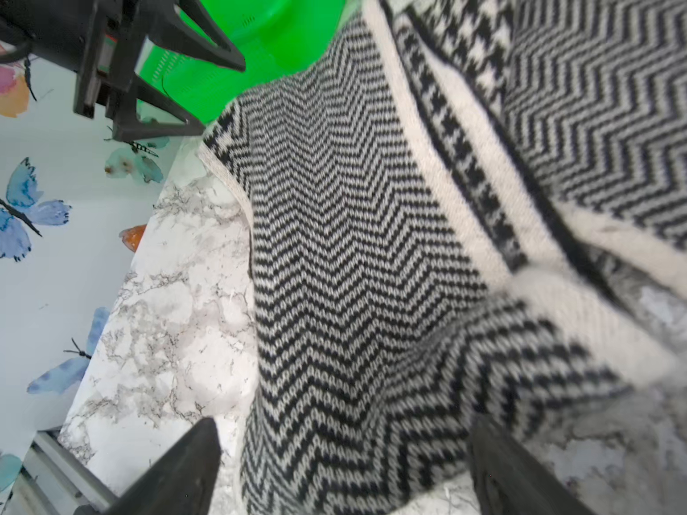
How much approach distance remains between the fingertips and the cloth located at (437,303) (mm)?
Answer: 97
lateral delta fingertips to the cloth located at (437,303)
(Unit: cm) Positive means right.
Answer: 6.2
